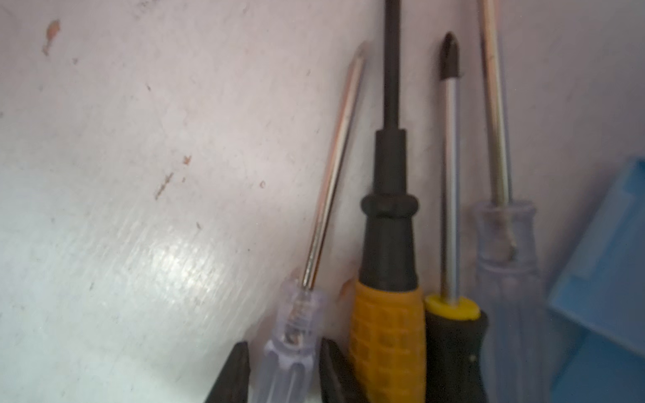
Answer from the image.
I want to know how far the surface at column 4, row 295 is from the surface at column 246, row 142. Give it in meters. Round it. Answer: Approx. 0.10 m
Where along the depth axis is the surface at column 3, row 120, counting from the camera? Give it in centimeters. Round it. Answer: Approx. 8 cm
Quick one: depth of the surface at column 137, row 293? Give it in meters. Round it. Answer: Approx. 0.09 m
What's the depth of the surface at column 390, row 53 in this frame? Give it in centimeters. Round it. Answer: Approx. 9 cm
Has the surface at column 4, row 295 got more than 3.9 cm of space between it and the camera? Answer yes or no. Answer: Yes
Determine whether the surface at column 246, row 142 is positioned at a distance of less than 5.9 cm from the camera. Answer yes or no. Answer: No
